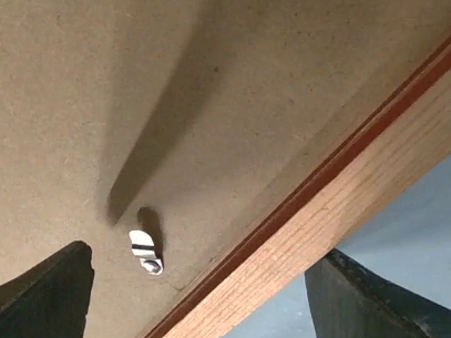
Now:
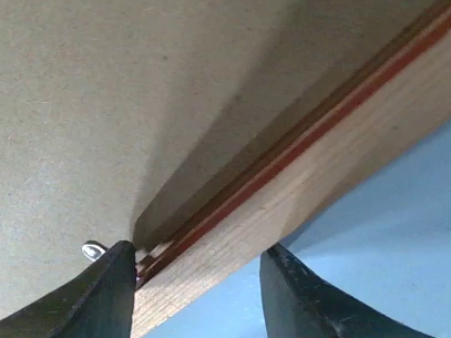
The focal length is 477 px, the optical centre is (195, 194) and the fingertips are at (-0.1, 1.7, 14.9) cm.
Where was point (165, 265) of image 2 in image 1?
[228, 273]
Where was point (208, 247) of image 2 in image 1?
[271, 253]
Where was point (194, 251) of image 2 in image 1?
[257, 257]
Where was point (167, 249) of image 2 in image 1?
[229, 257]
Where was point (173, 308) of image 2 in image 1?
[238, 317]
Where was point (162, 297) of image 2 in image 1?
[226, 306]
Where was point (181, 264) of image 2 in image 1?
[243, 271]
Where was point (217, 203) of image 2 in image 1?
[275, 207]
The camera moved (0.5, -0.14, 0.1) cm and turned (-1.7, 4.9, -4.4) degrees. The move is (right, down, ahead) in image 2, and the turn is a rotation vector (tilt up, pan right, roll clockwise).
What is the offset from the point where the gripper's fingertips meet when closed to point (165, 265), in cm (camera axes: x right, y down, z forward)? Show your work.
Match in image 1: (228, 273)
Lens distortion: small
Corrected for the turn = (228, 273) rotated by (1.7, -4.9, 4.4) degrees = (182, 259)
Shift in x = 182 - 165 = 17 px
Pixels from centre = 182 - 195 = -13 px
Depth = (focal length * move right - pixels from centre * move ahead) / shift = (477 * 0.5 - (-13) * 0.1) / 17 = (238.5 - (-1.3)) / 17 = 239.8 / 17 = 14.1 cm
Right of the camera = (x - centre x) * depth / focal length = (165 - 195) * 14.1 / 477 = -0.9 cm
Down from the camera = (y - centre y) * depth / focal length = (265 - 194) * 14.1 / 477 = 2.1 cm
From the fingertips = (right, down, depth) - fingertips = (-0.9, 2.1, 14.1) - (-0.1, 1.7, 14.9) = (-0.8, 0.4, -0.8) cm
Between the fingers? yes
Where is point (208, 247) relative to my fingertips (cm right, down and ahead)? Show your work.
Match in image 1: (271, 253)
Lens distortion: small
Corrected for the turn = (271, 253) rotated by (1.7, -4.9, 4.4) degrees = (225, 242)
Shift in x = 225 - 208 = 17 px
Pixels from centre = 225 - 195 = 30 px
Depth = (focal length * move right - pixels from centre * move ahead) / shift = (477 * 0.5 - 30 * 0.1) / 17 = (238.5 - 3) / 17 = 235.5 / 17 = 13.9 cm
Right of the camera = (x - centre x) * depth / focal length = (208 - 195) * 13.9 / 477 = 0.4 cm
Down from the camera = (y - centre y) * depth / focal length = (247 - 194) * 13.9 / 477 = 1.5 cm
From the fingertips = (right, down, depth) - fingertips = (0.4, 1.5, 13.9) - (-0.1, 1.7, 14.9) = (0.5, -0.2, -1.0) cm
Between the fingers? yes
